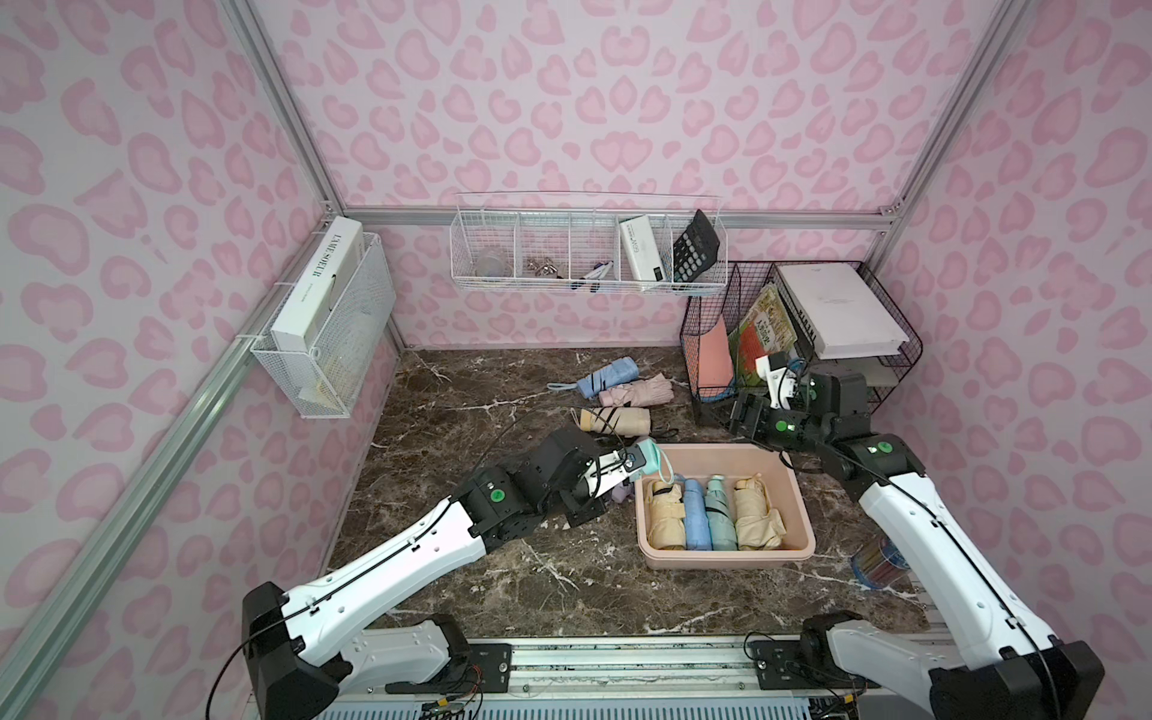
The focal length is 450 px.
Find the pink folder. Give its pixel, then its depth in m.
(717, 363), 1.143 m
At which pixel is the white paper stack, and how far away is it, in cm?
(843, 316), 95.2 cm
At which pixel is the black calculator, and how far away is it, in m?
(694, 251), 0.934 m
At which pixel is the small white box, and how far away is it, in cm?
(641, 240), 92.9 cm
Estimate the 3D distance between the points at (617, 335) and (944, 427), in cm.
75.9
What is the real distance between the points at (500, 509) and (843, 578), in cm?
71.0
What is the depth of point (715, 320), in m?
1.208
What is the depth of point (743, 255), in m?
1.069
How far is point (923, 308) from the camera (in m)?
0.938
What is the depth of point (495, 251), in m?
0.990
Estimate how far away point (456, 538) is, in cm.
46.0
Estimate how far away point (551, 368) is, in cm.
118.9
